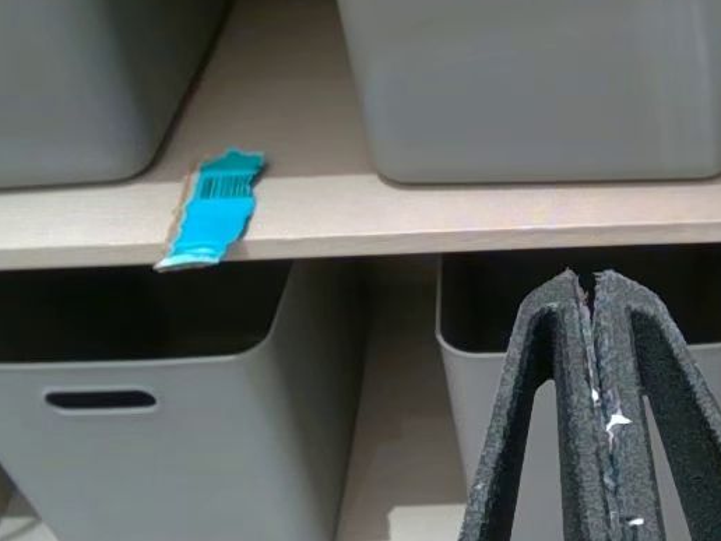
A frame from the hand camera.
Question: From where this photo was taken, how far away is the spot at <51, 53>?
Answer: approximately 22.1 in

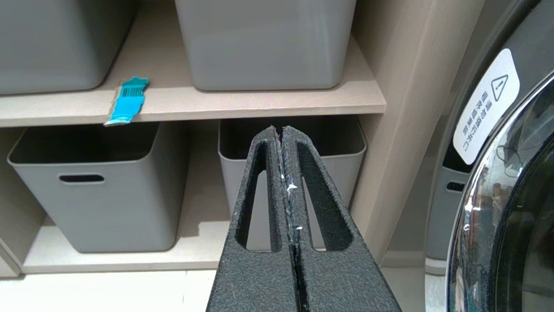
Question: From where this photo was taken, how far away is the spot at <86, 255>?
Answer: approximately 31.6 in

